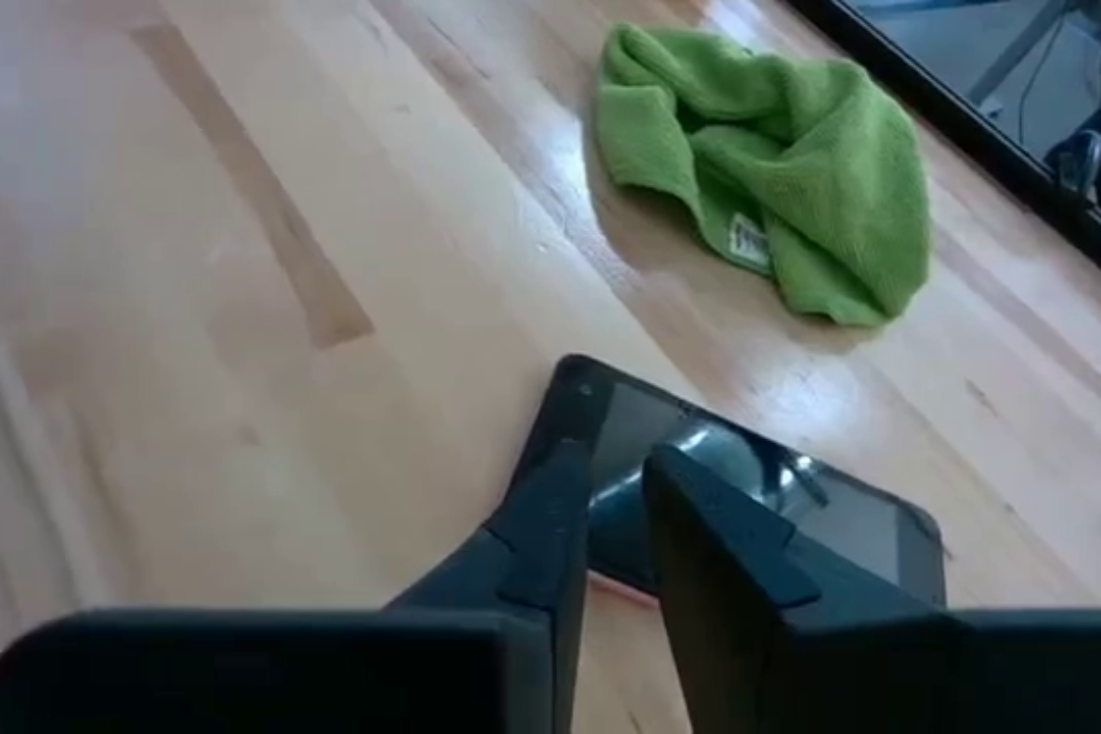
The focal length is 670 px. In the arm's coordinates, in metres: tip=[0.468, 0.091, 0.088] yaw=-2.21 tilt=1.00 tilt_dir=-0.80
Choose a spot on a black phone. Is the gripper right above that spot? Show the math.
Black phone: at (606, 410)
Spot straight below the gripper: (525, 624)
Error right in the picture ≈ 0.024 m
Error up in the picture ≈ 0.069 m
Picture right, in the arm's axes = (cos(yaw), sin(yaw)) = (cos(-2.21), sin(-2.21)) = (-0.597, -0.803)
Picture up, in the arm's axes = (-sin(yaw), cos(yaw)) = (0.803, -0.597)
Move = error right × picture right + error up × picture up = 0.024 × (-0.597, -0.803) + 0.069 × (0.803, -0.597) = (0.041, -0.060) m
Goal = tip + move = (0.468, 0.091) + (0.041, -0.060) = (0.509, 0.031) m
Length of the move = √(0.041² + (-0.060)²) = 0.073 m
Lined up (within 0.02 m)? 0.073 ≥ 0.02, so no
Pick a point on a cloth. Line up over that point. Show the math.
Cloth: at (769, 139)
Spot straight below the gripper: (525, 624)
Error right in the picture ≈ 0.103 m
Error up in the picture ≈ 0.220 m
Picture right, in the arm's axes = (cos(yaw), sin(yaw)) = (cos(-2.21), sin(-2.21)) = (-0.597, -0.803)
Picture up, in the arm's axes = (-sin(yaw), cos(yaw)) = (0.803, -0.597)
Move = error right × picture right + error up × picture up = 0.103 × (-0.597, -0.803) + 0.220 × (0.803, -0.597) = (0.115, -0.214) m
Goal = tip + move = (0.468, 0.091) + (0.115, -0.214) = (0.583, -0.123) m
Length of the move = √(0.115² + (-0.214)²) = 0.243 m
Already lined up (within 0.02 m)? 0.243 ≥ 0.02, so no
